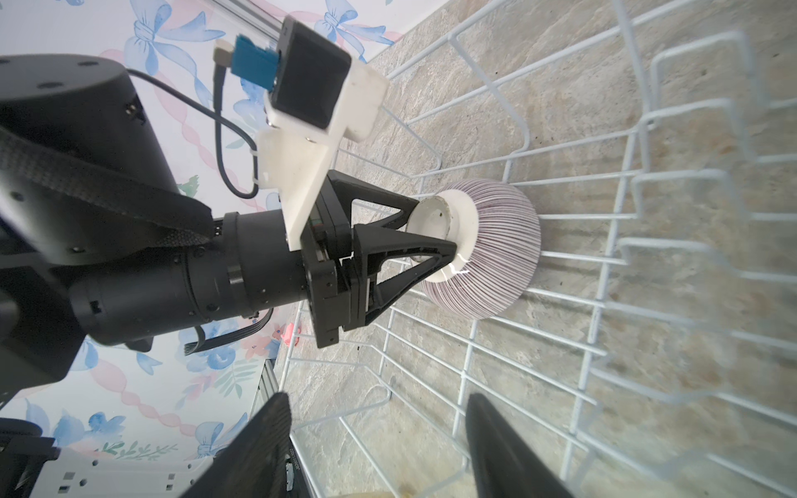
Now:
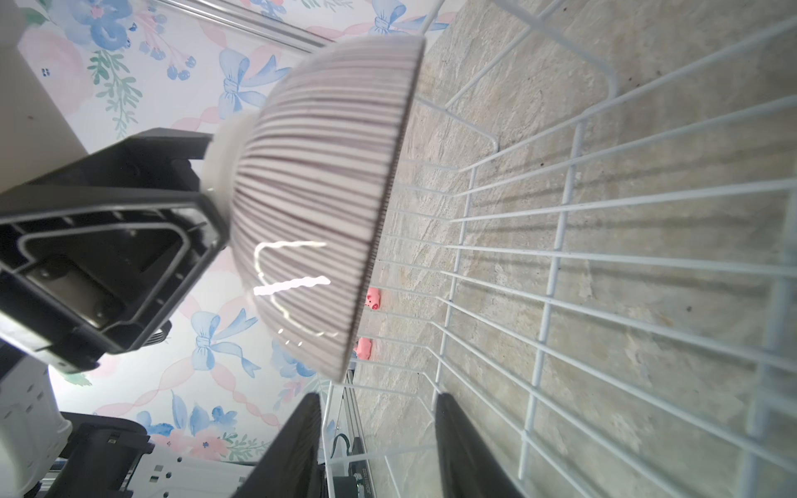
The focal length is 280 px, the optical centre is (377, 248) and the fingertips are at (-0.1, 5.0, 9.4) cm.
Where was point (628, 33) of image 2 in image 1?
[536, 106]
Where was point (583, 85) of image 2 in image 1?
[507, 133]
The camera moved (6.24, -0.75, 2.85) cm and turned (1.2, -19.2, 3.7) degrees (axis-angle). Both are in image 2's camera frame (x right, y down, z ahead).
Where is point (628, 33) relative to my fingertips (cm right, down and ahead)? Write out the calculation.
Same point in image 1: (536, 106)
Lens distortion: small
With the camera's turn undone = (536, 106) rotated by (-1.2, 19.2, -3.7) degrees = (679, 55)
Parallax in x = 679 − 628 = 51 px
Pixels from centre = 679 − 377 = 302 px
Depth = (focal length × move right − pixels from centre × move ahead) ÷ parallax = (280 × 6.24 − 302 × 2.85) ÷ 51 = (1747.2 − 860.7) ÷ 51 = 886.5 ÷ 51 = 17.4 cm
Right of the camera ≈ 15.7 cm
Down from the camera ≈ -12.5 cm
Offset = (right, down, depth) − fingertips = (15.7, -12.5, 17.4) − (-0.1, 5.0, 9.4) = (15.8, -17.5, 8.0) cm
Between the fingers? no
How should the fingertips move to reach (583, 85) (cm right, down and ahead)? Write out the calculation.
Same point in image 1: (507, 133)
Lens distortion: small
With the camera's turn undone = (507, 133) rotated by (-1.2, 19.2, -3.7) degrees = (635, 98)
Parallax in x = 635 − 583 = 52 px
Pixels from centre = 635 − 377 = 258 px
Depth = (focal length × move right − pixels from centre × move ahead) ÷ parallax = (280 × 6.24 − 258 × 2.85) ÷ 52 = (1747.2 − 735.3) ÷ 52 = 1011.9 ÷ 52 = 19.5 cm
Right of the camera ≈ 14.4 cm
Down from the camera ≈ -10.6 cm
Offset = (right, down, depth) − fingertips = (14.4, -10.6, 19.5) − (-0.1, 5.0, 9.4) = (14.5, -15.6, 10.1) cm
Between the fingers? no
